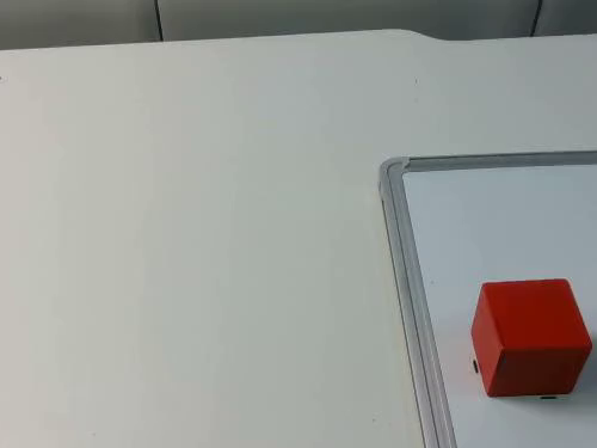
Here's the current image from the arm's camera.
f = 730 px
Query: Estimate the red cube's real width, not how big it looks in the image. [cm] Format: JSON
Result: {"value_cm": 7.3}
